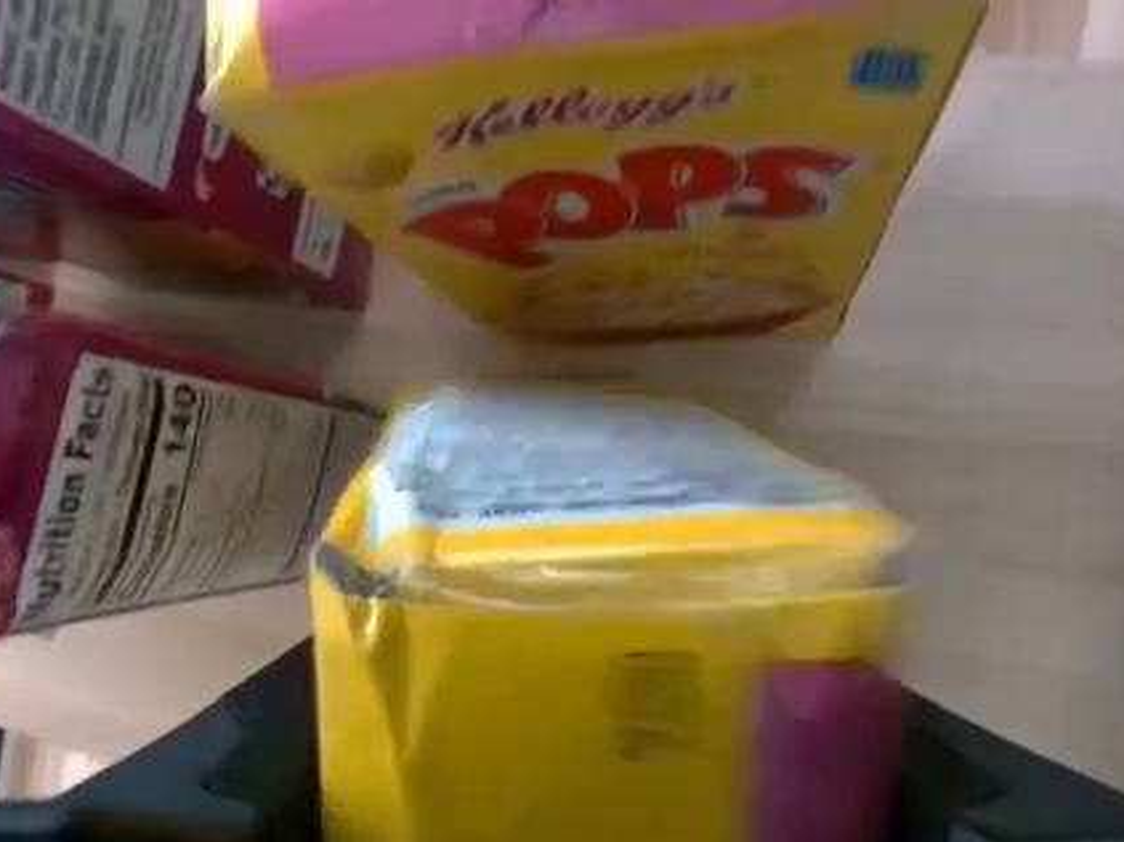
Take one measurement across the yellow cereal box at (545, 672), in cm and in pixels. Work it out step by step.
Physical span ≈ 4.1 cm
Endpoints: (317, 672), (878, 672)
Span in the image = 878 - 317 = 561 px
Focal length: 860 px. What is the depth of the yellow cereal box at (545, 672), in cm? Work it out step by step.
Distance = focal length × physical span / span in the image = 860 × 4.1 / 561 = 6.3 cm
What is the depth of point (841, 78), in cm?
7.7
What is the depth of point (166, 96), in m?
0.128
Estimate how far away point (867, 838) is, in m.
0.065
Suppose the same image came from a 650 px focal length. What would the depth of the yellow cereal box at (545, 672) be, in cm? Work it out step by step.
Distance = focal length × physical span / span in the image = 650 × 4.1 / 561 = 4.8 cm
